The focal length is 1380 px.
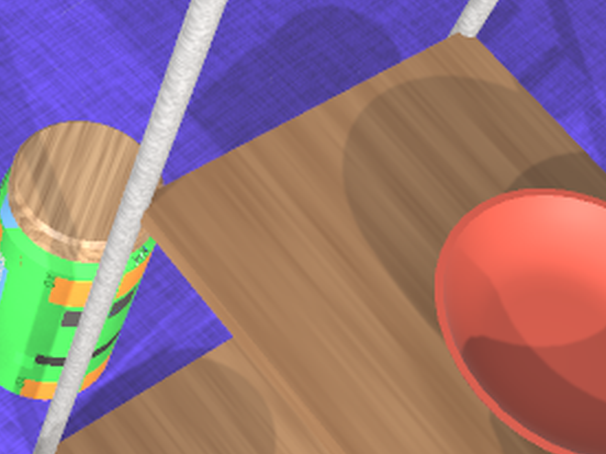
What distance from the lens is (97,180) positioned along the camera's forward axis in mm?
557

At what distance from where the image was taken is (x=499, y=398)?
1.492 feet

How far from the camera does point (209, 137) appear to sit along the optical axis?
0.77 metres

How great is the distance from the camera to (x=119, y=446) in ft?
2.09

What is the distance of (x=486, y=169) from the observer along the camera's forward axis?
1.704ft

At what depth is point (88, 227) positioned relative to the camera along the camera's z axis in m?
0.54

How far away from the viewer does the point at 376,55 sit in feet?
2.76

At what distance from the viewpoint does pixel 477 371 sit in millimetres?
457
